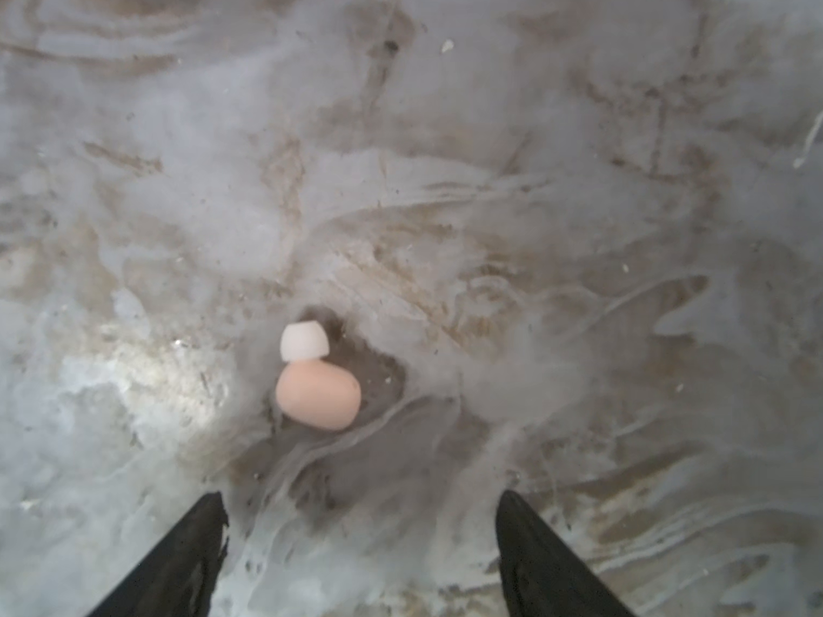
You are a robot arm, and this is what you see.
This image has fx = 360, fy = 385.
[request] Looking at the image, how far left or right of the fingertips is the loose earbud seen at <318, 396> in metres?
[reply] 0.011 to the left
[request] How far ahead of the fingertips, in the direction they point, is the loose earbud seen at <318, 396> in metres? Just the number.
[reply] 0.017
